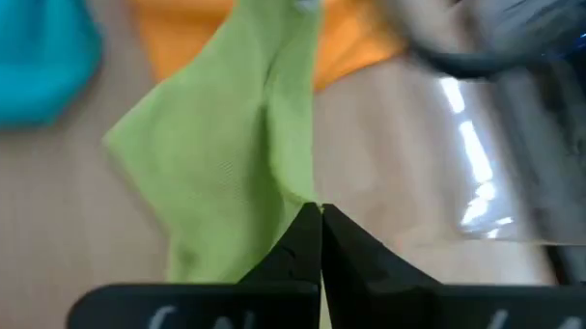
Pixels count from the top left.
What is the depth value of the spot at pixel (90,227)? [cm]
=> 19.1 centimetres.
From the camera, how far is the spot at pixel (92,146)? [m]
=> 0.203 metres.
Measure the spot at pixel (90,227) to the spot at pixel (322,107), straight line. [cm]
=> 20.8 centimetres.
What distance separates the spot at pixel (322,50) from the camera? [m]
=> 0.310 metres.
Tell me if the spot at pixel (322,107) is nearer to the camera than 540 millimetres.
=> Yes.
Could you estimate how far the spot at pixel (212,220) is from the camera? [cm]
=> 21.9 centimetres.
